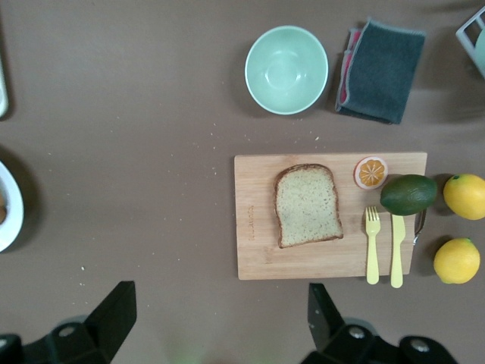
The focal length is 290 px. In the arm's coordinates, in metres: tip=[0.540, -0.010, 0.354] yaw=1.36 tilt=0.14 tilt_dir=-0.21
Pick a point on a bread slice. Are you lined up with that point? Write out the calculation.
Bread slice: at (305, 191)
Where the gripper would land: (235, 166)
Error right in the picture ≈ 0.116 m
Error up in the picture ≈ -0.039 m
Picture right, in the arm's axes = (cos(yaw), sin(yaw)) = (cos(1.36), sin(1.36)) = (0.209, 0.978)
Picture up, in the arm's axes = (-sin(yaw), cos(yaw)) = (-0.978, 0.209)
Move = error right × picture right + error up × picture up = 0.116 × (0.209, 0.978) + (-0.039) × (-0.978, 0.209) = (0.062, 0.105) m
Goal = tip + move = (0.540, -0.010) + (0.062, 0.105) = (0.602, 0.095) m
Distance to move = √(0.062² + 0.105²) = 0.122 m
Lined up (within 0.02 m)? 0.122 ≥ 0.02, so no
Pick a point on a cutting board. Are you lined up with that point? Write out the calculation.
Cutting board: at (342, 257)
Where the gripper would land: (235, 166)
Error right in the picture ≈ 0.197 m
Error up in the picture ≈ -0.177 m
Picture right, in the arm's axes = (cos(yaw), sin(yaw)) = (cos(1.36), sin(1.36)) = (0.209, 0.978)
Picture up, in the arm's axes = (-sin(yaw), cos(yaw)) = (-0.978, 0.209)
Move = error right × picture right + error up × picture up = 0.197 × (0.209, 0.978) + (-0.177) × (-0.978, 0.209) = (0.214, 0.156) m
Goal = tip + move = (0.540, -0.010) + (0.214, 0.156) = (0.754, 0.146) m
Distance to move = √(0.214² + 0.156²) = 0.265 m
Lined up (within 0.02 m)? 0.265 ≥ 0.02, so no
